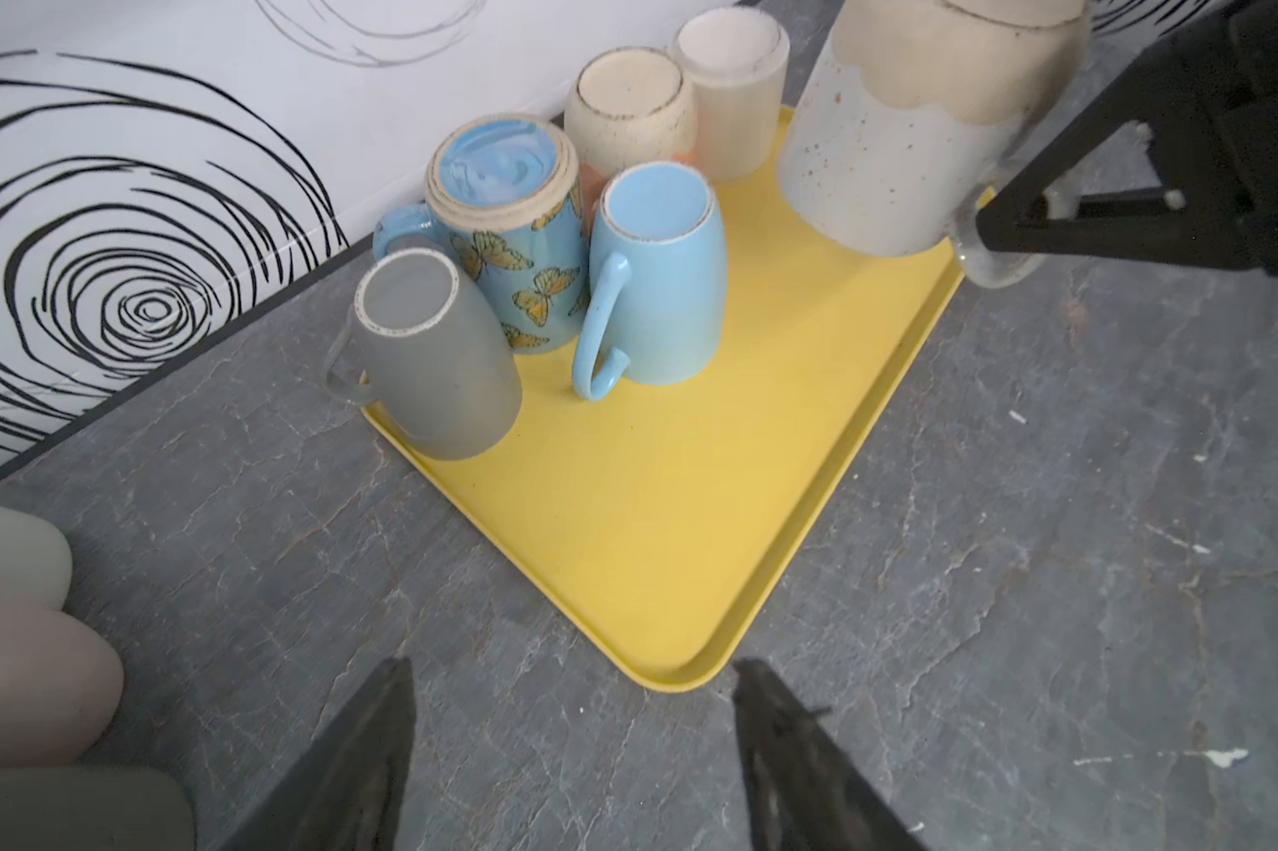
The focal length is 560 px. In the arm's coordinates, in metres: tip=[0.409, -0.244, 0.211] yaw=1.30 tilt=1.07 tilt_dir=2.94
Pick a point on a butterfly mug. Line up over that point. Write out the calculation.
Butterfly mug: pixel (531, 269)
Where the gripper would land: (619, 741)
Error right in the picture ~ -0.033 m
Error up in the picture ~ 0.202 m
Picture right, in the arm's axes = (cos(yaw), sin(yaw)) = (cos(1.30), sin(1.30)) = (0.267, 0.964)
Picture up, in the arm's axes = (-sin(yaw), cos(yaw)) = (-0.964, 0.267)
Move = error right * picture right + error up * picture up = -0.033 * (0.267, 0.964) + 0.202 * (-0.964, 0.267) = (-0.204, 0.022) m
Target = tip + move = (0.409, -0.244) + (-0.204, 0.022) = (0.205, -0.222) m
Distance to move = sqrt((-0.204)**2 + 0.022**2) = 0.205 m
Lined up before moving (within 0.02 m)? 0.205 >= 0.02, so no
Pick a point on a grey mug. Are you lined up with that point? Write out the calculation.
Grey mug: pixel (446, 374)
Where the gripper would land: (619, 741)
Error right in the picture ~ -0.075 m
Error up in the picture ~ 0.144 m
Picture right, in the arm's axes = (cos(yaw), sin(yaw)) = (cos(1.30), sin(1.30)) = (0.267, 0.964)
Picture up, in the arm's axes = (-sin(yaw), cos(yaw)) = (-0.964, 0.267)
Move = error right * picture right + error up * picture up = -0.075 * (0.267, 0.964) + 0.144 * (-0.964, 0.267) = (-0.159, -0.034) m
Target = tip + move = (0.409, -0.244) + (-0.159, -0.034) = (0.250, -0.278) m
Distance to move = sqrt((-0.159)**2 + (-0.034)**2) = 0.163 m
Lined up (within 0.02 m)? 0.163 >= 0.02, so no
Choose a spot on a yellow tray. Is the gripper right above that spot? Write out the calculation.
Yellow tray: pixel (644, 547)
Where the gripper would land: (619, 741)
Error right in the picture ~ 0.018 m
Error up in the picture ~ 0.082 m
Picture right, in the arm's axes = (cos(yaw), sin(yaw)) = (cos(1.30), sin(1.30)) = (0.267, 0.964)
Picture up, in the arm's axes = (-sin(yaw), cos(yaw)) = (-0.964, 0.267)
Move = error right * picture right + error up * picture up = 0.018 * (0.267, 0.964) + 0.082 * (-0.964, 0.267) = (-0.074, 0.039) m
Target = tip + move = (0.409, -0.244) + (-0.074, 0.039) = (0.335, -0.205) m
Distance to move = sqrt((-0.074)**2 + 0.039**2) = 0.084 m
Lined up (within 0.02 m)? 0.084 >= 0.02, so no
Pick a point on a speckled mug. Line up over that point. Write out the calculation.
Speckled mug: pixel (906, 140)
Where the gripper would land: (619, 741)
Error right in the picture ~ 0.126 m
Error up in the picture ~ 0.175 m
Picture right, in the arm's axes = (cos(yaw), sin(yaw)) = (cos(1.30), sin(1.30)) = (0.267, 0.964)
Picture up, in the arm's axes = (-sin(yaw), cos(yaw)) = (-0.964, 0.267)
Move = error right * picture right + error up * picture up = 0.126 * (0.267, 0.964) + 0.175 * (-0.964, 0.267) = (-0.135, 0.168) m
Target = tip + move = (0.409, -0.244) + (-0.135, 0.168) = (0.274, -0.076) m
Distance to move = sqrt((-0.135)**2 + 0.168**2) = 0.216 m
Lined up before moving (within 0.02 m)? 0.216 >= 0.02, so no
